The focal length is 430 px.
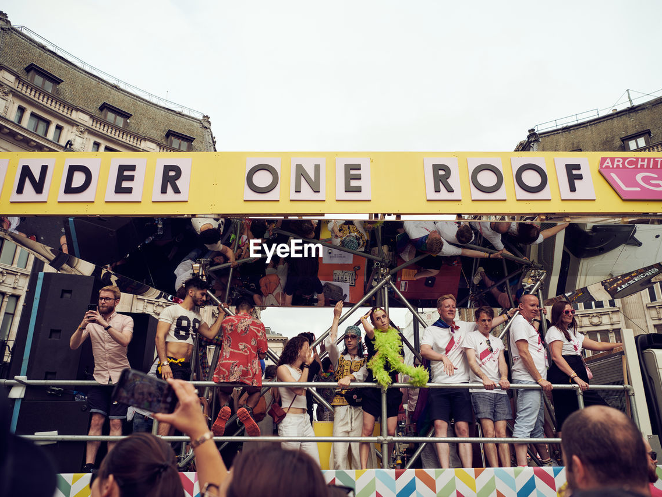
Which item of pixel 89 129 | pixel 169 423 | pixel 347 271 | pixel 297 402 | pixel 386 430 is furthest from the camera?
pixel 89 129

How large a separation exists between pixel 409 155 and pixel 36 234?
4.35 m

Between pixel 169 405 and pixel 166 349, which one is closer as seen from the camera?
pixel 169 405

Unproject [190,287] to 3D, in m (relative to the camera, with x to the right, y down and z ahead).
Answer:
(-1.86, 0.52, 5.82)

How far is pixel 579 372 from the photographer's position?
4.97 m

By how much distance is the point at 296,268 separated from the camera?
6.36 m

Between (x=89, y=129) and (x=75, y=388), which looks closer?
(x=75, y=388)

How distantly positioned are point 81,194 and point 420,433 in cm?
474

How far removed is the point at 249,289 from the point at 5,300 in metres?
27.2

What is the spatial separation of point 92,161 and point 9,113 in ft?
92.8

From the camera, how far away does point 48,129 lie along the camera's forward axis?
28570mm

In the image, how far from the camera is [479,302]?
23.2 feet

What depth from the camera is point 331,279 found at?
6569 millimetres

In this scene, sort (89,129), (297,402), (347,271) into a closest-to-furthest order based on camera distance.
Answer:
(297,402) < (347,271) < (89,129)

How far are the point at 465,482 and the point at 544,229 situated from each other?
10.7 ft

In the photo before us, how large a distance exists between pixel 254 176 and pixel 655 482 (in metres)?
4.70

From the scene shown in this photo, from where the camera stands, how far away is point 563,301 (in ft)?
17.0

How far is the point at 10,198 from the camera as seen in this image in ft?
14.8

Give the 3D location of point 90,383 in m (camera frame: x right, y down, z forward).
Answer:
(-2.40, 1.35, 4.41)

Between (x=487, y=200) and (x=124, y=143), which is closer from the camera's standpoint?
(x=487, y=200)

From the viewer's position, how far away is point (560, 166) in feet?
15.0

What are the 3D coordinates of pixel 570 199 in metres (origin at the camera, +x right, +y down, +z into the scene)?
(2.49, -0.51, 4.42)

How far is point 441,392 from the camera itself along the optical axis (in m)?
5.08
